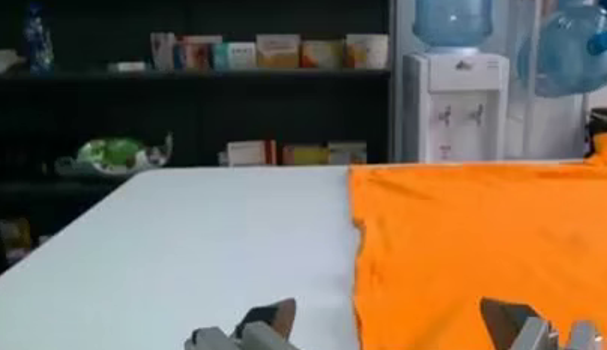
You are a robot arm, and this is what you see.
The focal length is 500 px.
Prompt: So how much further back is the spot at 538,152 than the spot at 528,197, then? A rough figure will do.
Response: about 143 cm

Prompt: How far does the spot at 358,274 lie from the point of view of this shot? A rough figure will do.
Response: about 38 cm

Prompt: What distance separates the spot at 538,152 from the spot at 422,135? A rough figure will do.
Response: about 69 cm

Prompt: Compared with the spot at 437,263, is the spot at 484,153 closer to the camera? Return a boolean.
Response: false

Prompt: For this image, determine the depth of the spot at 422,135. A rough figure will do.
Response: about 159 cm

Prompt: How distant is the spot at 484,153 from the spot at 370,313? A rough figure will do.
Response: about 144 cm

